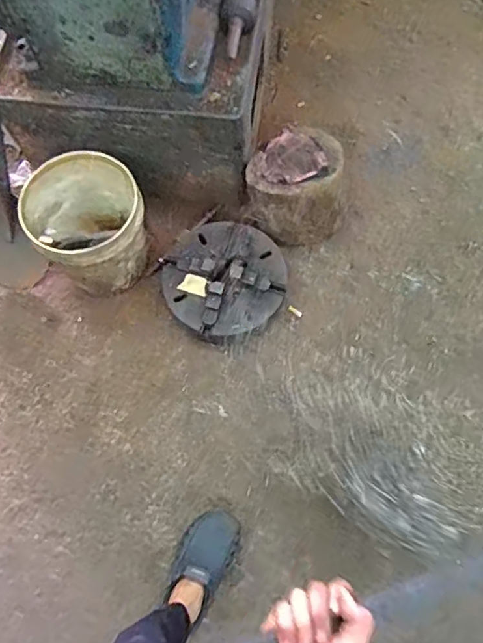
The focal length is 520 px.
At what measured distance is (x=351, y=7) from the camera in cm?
187.9

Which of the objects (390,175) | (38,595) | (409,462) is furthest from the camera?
(390,175)

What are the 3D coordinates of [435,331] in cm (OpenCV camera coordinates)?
(53.1, 2.5, 145.1)

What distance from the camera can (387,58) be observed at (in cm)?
179.5

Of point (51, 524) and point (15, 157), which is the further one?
point (15, 157)

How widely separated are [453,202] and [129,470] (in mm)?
1194

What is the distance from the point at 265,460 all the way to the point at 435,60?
1.462 m

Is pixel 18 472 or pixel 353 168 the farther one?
pixel 353 168

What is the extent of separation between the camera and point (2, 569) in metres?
1.272

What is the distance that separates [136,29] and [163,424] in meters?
0.940

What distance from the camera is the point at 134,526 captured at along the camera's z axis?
1302 mm

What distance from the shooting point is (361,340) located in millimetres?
1434

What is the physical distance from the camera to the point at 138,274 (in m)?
1.512

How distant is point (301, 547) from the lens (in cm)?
126.8

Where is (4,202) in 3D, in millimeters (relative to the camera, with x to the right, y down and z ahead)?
(-660, -332, 1430)

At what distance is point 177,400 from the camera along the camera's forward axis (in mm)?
1396

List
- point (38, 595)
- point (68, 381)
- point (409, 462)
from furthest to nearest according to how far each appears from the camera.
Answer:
point (68, 381)
point (38, 595)
point (409, 462)

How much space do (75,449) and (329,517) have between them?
2.160 feet

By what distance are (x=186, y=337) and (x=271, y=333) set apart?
0.762ft

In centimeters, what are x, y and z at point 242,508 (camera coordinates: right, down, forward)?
(0.2, 44.9, 128.5)

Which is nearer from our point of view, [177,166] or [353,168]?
[177,166]

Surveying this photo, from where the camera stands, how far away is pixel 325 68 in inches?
70.67

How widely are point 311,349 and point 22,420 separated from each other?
31.33 inches
